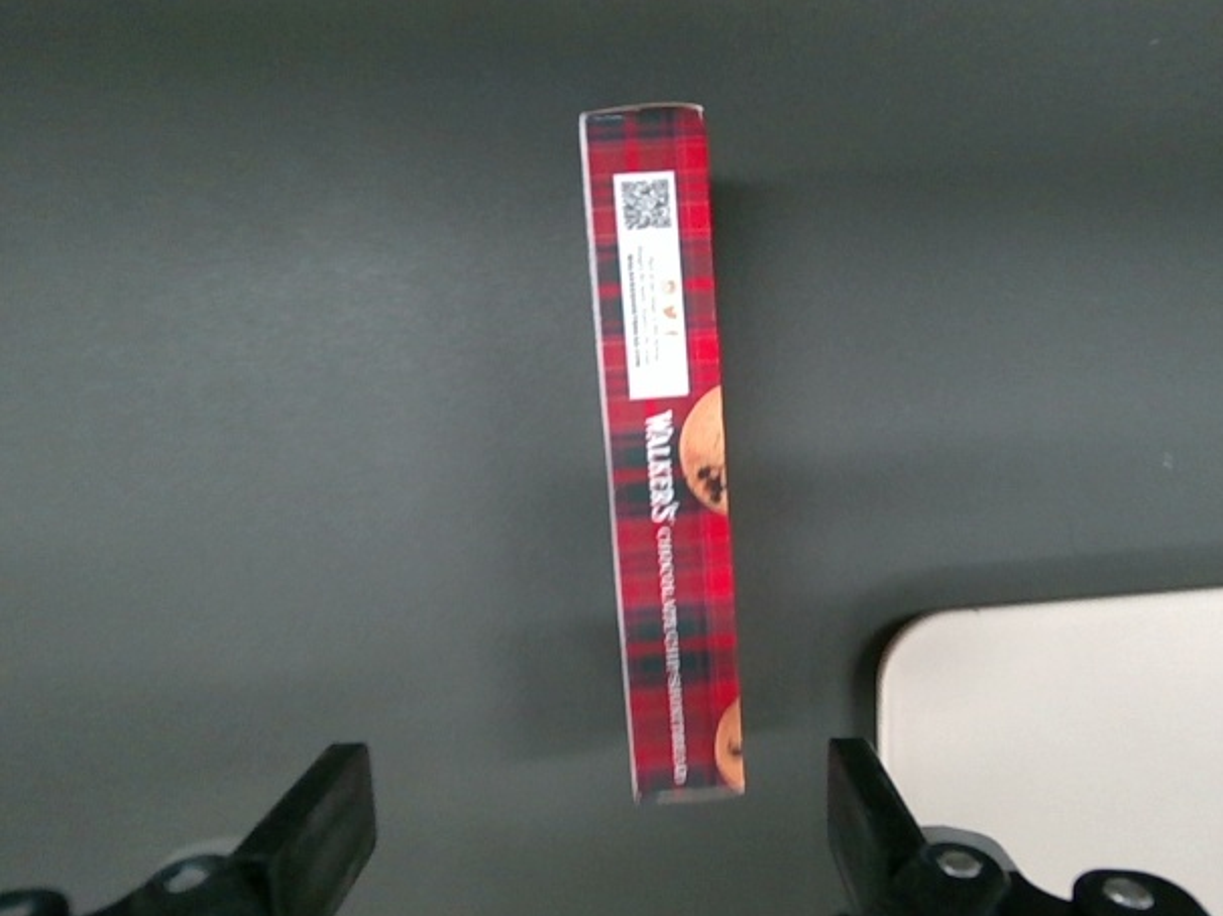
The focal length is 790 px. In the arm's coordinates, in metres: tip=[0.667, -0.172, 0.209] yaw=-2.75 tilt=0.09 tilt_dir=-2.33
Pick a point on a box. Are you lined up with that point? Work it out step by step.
Box: pixel (642, 150)
Spot straight below the gripper: (585, 554)
Gap right in the image ≈ 0.021 m
Gap up in the image ≈ 0.150 m
Image right, in the arm's axes = (cos(yaw), sin(yaw)) = (cos(-2.75), sin(-2.75)) = (-0.924, -0.382)
Image up, in the arm's axes = (-sin(yaw), cos(yaw)) = (0.382, -0.924)
Move = gap right × image right + gap up × image up = 0.021 × (-0.924, -0.382) + 0.150 × (0.382, -0.924) = (0.038, -0.147) m
Goal = tip + move = (0.667, -0.172) + (0.038, -0.147) = (0.705, -0.319) m
Distance to move = √(0.038² + (-0.147)²) = 0.152 m
Lined up (within 0.02 m)? 0.152 ≥ 0.02, so no
